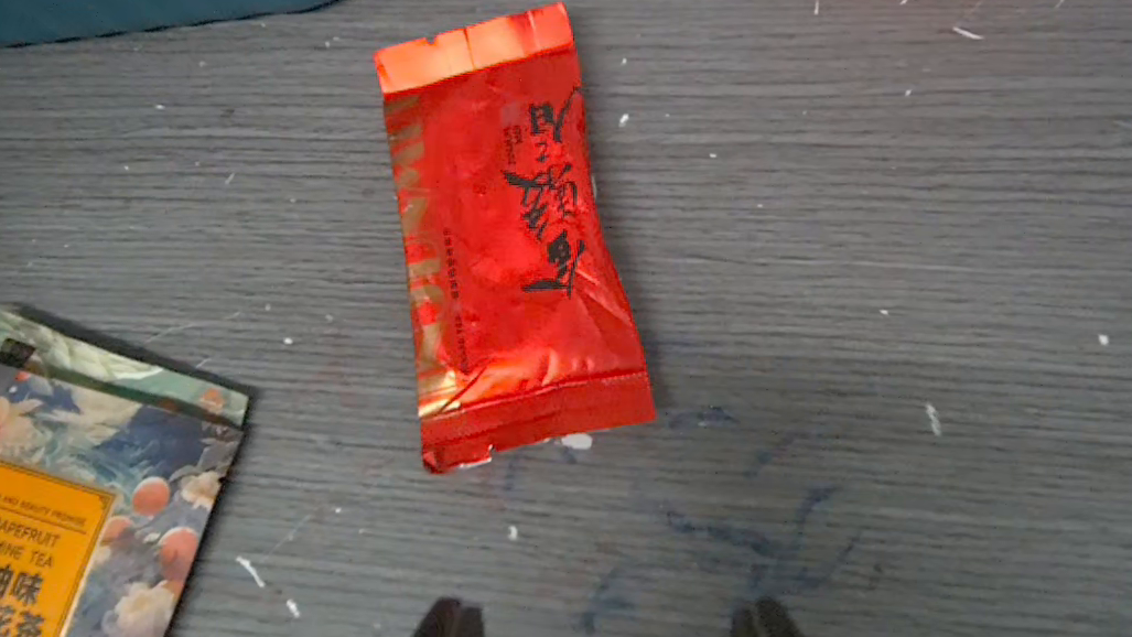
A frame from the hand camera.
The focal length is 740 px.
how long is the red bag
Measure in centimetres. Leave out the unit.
10.1

